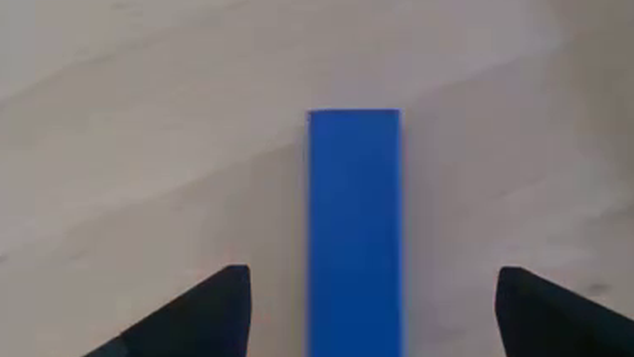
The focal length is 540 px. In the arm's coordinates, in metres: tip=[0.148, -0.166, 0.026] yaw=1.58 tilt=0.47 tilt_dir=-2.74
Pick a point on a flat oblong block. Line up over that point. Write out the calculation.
Flat oblong block: at (355, 256)
Where the gripper would land: (388, 277)
Gap right in the image ≈ -0.008 m
Gap up in the image ≈ 0.004 m
Image right, in the arm's axes = (cos(yaw), sin(yaw)) = (cos(1.58), sin(1.58)) = (-0.009, 1.000)
Image up, in the arm's axes = (-sin(yaw), cos(yaw)) = (-1.000, -0.009)
Move = gap right · image right + gap up · image up = -0.008 · (-0.009, 1.000) + 0.004 · (-1.000, -0.009) = (-0.004, -0.008) m
Goal = tip + move = (0.148, -0.166) + (-0.004, -0.008) = (0.144, -0.174) m
Distance to move = √((-0.004)² + (-0.008)²) = 0.009 m
Lined up already (within 0.02 m)? 0.009 < 0.02, so yes
